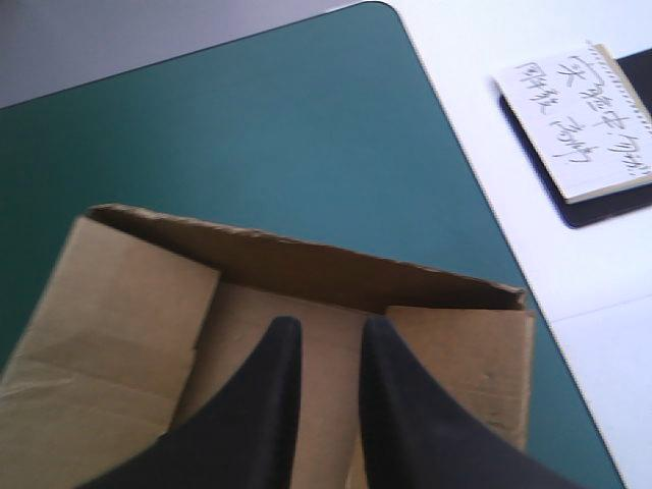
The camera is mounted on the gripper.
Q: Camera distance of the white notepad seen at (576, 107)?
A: 17.9 inches
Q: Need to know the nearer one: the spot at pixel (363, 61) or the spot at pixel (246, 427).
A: The spot at pixel (246, 427)
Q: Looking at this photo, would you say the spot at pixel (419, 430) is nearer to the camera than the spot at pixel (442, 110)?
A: Yes
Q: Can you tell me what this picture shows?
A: An open cardboard box sits on a dark green surface, with a white handwritten notepad on something black at the upper right and two blurry dark gripper fingers at the bottom.
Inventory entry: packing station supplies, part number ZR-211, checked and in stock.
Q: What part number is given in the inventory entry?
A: The part number is ZR-211.
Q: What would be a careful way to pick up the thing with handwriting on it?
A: Hold the notepad by its edges with a light grip so the pages don't crease or tear.
